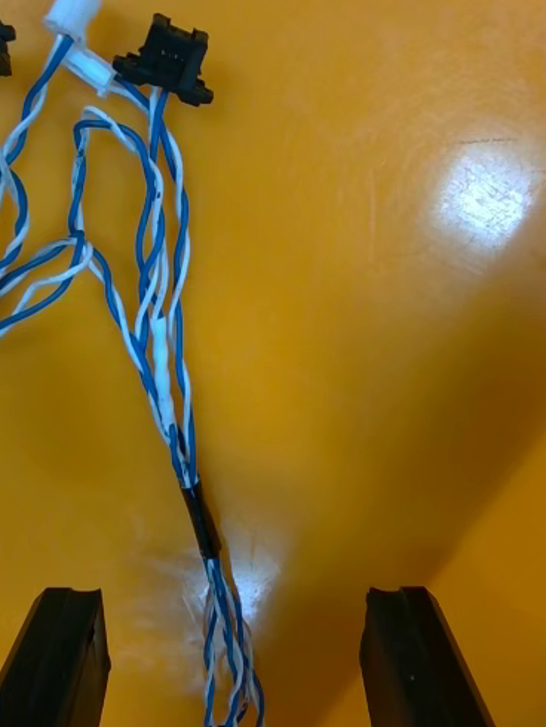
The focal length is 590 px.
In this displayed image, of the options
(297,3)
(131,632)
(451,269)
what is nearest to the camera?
(297,3)

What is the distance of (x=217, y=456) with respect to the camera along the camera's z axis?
12.1 centimetres

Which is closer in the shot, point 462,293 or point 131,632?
point 462,293

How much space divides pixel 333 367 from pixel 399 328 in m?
0.015

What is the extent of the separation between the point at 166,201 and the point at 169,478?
0.056m

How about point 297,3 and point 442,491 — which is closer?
point 297,3

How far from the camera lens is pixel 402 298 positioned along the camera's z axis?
0.113 metres

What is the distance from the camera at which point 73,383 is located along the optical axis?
111 mm

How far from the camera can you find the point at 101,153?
0.314ft

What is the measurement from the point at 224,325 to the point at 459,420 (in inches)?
2.08

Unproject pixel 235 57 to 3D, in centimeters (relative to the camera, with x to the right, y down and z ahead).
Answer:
(-0.6, -5.1, 9.3)

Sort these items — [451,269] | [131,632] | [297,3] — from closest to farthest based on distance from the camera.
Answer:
[297,3] < [451,269] < [131,632]

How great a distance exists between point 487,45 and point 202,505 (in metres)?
0.100

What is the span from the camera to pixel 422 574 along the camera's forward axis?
0.453ft

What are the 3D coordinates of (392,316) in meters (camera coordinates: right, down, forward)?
(0.023, -0.009, 0.114)

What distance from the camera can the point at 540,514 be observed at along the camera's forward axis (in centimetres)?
12.3

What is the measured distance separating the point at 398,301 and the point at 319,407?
1.02 inches

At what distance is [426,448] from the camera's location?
0.413 feet

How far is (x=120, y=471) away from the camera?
11.9 centimetres

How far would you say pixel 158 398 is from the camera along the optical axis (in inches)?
4.31

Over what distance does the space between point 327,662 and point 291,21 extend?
0.453ft

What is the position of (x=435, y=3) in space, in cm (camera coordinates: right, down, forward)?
(2.7, -6.0, 9.4)
